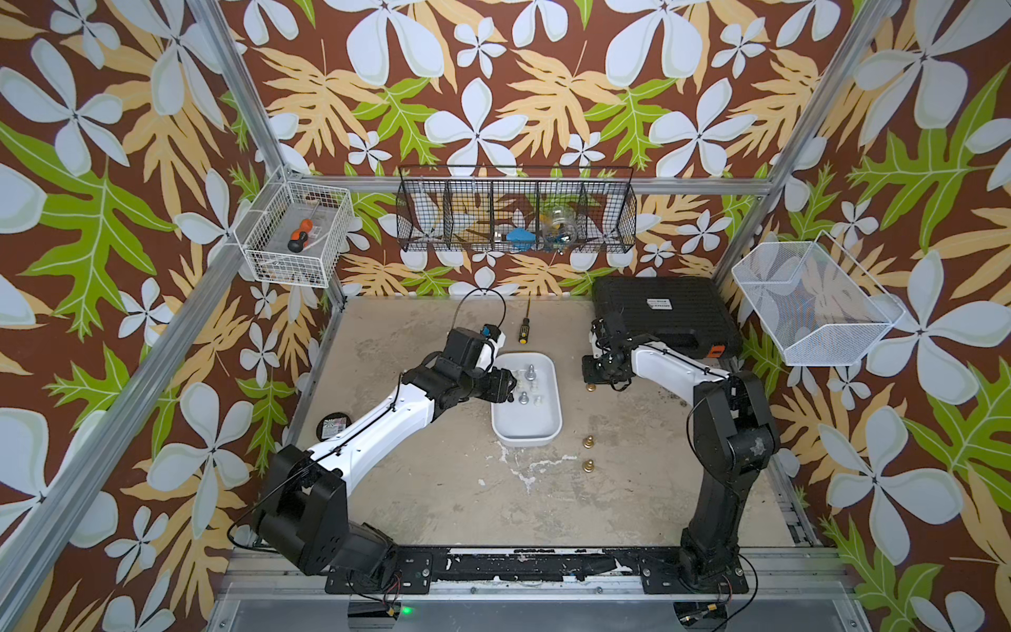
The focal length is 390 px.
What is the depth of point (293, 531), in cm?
43.9
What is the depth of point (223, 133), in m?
0.760
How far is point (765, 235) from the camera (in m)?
1.015
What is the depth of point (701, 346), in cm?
103.5
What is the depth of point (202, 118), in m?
0.705
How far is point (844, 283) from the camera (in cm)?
74.5
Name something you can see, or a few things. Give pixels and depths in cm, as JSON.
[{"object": "black wire basket", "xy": [471, 209], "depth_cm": 99.5}, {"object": "red black screwdriver", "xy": [298, 237], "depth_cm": 80.7}, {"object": "white mesh basket", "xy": [816, 308], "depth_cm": 83.0}, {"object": "clear bottle in basket", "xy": [559, 219], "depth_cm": 93.2}, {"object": "black yellow screwdriver", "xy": [524, 338], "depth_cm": 111.2}, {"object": "blue object in basket", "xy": [521, 238], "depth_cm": 97.5}]
